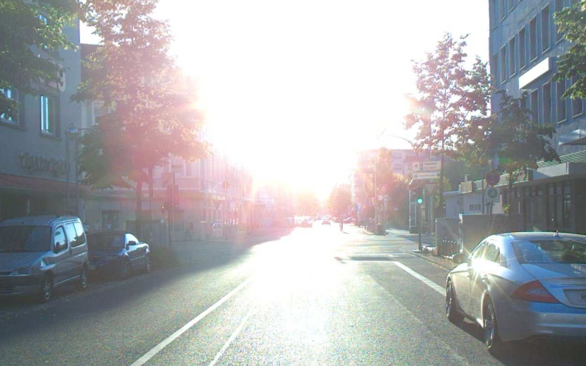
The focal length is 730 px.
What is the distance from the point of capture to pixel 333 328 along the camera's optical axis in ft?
33.5

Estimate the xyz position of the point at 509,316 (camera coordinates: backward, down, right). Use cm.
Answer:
(-798, 140, 239)

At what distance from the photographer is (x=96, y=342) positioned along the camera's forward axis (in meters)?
9.28

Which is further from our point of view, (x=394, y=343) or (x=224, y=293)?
(x=224, y=293)

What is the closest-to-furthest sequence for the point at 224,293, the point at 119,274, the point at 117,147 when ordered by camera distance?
1. the point at 224,293
2. the point at 119,274
3. the point at 117,147

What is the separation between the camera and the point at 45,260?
15.0 m

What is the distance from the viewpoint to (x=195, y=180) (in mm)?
59047

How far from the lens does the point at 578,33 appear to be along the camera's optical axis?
1206 centimetres

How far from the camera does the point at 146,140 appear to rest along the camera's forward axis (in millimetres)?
27488

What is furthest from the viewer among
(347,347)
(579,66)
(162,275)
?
(162,275)

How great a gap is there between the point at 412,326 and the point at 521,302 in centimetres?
282

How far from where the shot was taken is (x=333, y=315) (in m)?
11.7

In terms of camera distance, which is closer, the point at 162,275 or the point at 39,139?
the point at 162,275

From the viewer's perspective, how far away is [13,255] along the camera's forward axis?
591 inches

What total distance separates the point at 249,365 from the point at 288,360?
0.53 metres

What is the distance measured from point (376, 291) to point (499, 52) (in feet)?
86.4

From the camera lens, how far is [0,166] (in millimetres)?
23542

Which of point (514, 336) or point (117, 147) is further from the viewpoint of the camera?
point (117, 147)

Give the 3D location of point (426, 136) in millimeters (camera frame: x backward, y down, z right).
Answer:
(-31006, -1890, 5663)

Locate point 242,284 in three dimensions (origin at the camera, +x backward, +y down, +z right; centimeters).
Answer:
(-1748, 233, -121)

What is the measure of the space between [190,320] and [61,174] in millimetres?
18853

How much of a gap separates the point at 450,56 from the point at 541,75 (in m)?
3.94

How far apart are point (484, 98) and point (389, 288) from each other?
59.7ft
